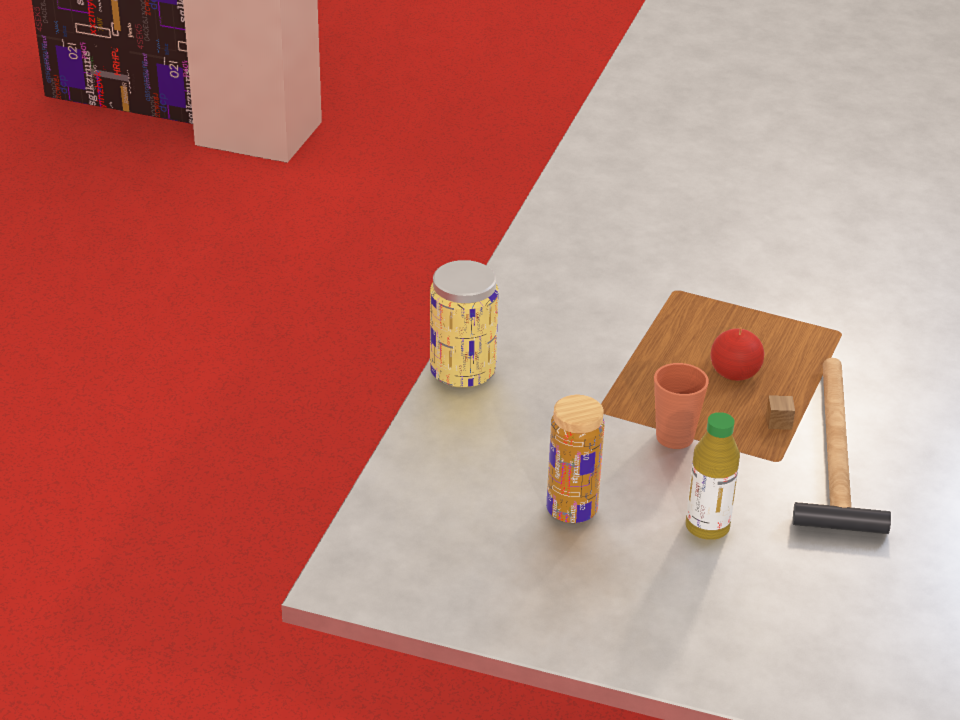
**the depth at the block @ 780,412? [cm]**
Around 222 cm

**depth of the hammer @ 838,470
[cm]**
Around 213 cm

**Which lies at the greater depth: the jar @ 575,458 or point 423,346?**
Point 423,346

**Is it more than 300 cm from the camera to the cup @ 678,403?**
No

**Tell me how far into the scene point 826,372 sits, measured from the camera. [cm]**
Around 230 cm

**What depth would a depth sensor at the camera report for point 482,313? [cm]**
Around 222 cm

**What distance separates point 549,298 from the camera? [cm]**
Around 246 cm

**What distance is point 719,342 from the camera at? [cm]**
Around 229 cm

